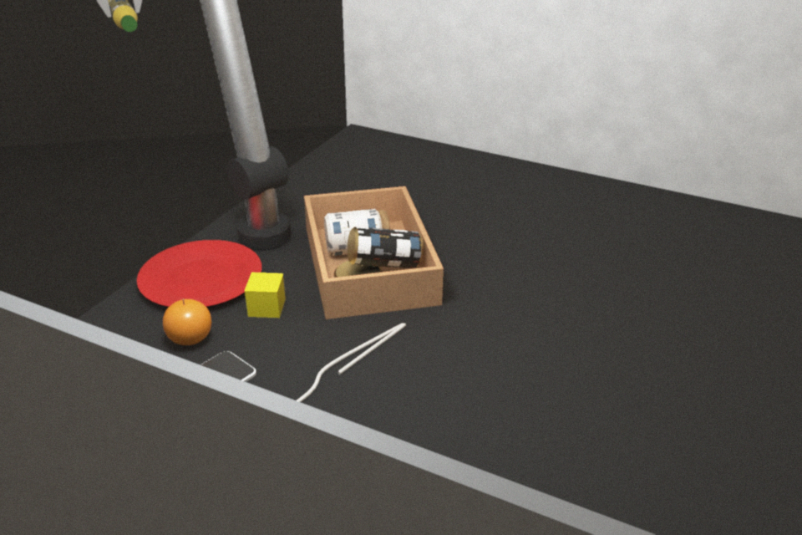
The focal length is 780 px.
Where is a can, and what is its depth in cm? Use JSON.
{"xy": [384, 247], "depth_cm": 132.9}
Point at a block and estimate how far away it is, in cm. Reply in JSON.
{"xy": [265, 295], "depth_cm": 128.2}
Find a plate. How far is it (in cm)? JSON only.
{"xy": [198, 272], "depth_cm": 141.0}
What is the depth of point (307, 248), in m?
1.488
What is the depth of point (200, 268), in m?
1.422
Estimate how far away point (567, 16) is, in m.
1.608
